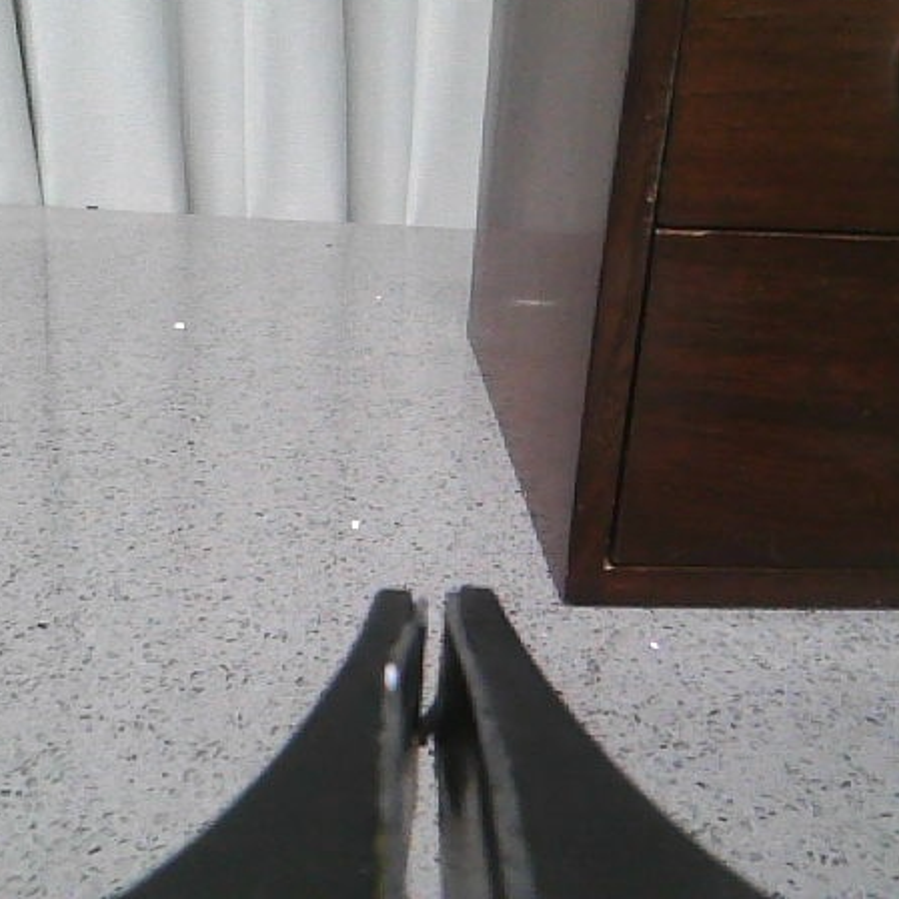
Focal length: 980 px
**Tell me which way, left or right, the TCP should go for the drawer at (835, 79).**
right

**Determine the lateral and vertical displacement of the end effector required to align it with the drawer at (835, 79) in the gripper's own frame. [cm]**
10.0 centimetres to the right / 5.5 centimetres up

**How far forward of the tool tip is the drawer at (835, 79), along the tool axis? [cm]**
15.5 centimetres

